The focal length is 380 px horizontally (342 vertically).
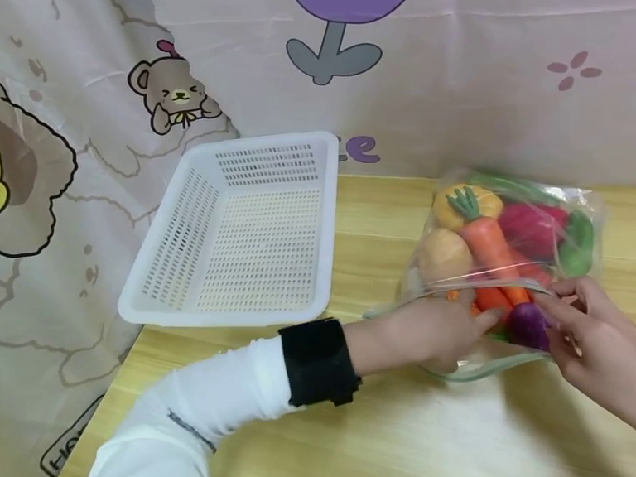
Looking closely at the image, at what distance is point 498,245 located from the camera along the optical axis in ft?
1.515

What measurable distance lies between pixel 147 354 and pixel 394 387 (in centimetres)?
34.2

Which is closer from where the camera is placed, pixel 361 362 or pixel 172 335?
pixel 361 362

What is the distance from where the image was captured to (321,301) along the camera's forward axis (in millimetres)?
430

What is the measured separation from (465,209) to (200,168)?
42.9 cm

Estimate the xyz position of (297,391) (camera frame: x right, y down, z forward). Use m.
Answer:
(-0.016, 0.130, 0.299)

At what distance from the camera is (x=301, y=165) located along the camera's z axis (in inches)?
25.05

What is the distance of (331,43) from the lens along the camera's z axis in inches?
17.17

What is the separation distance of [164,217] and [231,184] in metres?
0.163

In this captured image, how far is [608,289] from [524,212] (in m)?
0.145

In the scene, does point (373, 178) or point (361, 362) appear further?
point (373, 178)

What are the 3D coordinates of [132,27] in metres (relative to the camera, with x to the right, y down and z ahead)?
(-0.227, -0.285, 0.443)

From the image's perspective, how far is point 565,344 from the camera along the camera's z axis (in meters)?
0.316

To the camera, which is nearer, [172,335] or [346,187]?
[172,335]

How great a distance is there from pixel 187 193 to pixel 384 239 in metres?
0.328

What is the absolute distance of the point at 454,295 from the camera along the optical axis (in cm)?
39.3

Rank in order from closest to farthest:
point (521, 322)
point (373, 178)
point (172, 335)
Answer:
point (521, 322)
point (172, 335)
point (373, 178)

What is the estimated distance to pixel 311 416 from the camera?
1.489 feet

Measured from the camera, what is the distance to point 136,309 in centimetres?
47.8

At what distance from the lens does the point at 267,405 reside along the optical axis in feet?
0.980

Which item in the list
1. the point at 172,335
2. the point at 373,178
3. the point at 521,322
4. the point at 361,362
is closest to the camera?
the point at 361,362

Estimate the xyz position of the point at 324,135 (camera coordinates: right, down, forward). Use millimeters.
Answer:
(10, -182, 592)

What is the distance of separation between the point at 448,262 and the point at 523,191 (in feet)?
0.580
